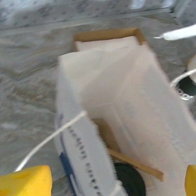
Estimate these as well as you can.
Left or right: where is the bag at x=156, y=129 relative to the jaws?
right
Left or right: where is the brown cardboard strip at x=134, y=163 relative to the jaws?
right
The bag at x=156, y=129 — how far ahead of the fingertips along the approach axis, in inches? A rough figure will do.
8in
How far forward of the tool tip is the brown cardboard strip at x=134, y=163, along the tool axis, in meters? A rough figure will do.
0.22m
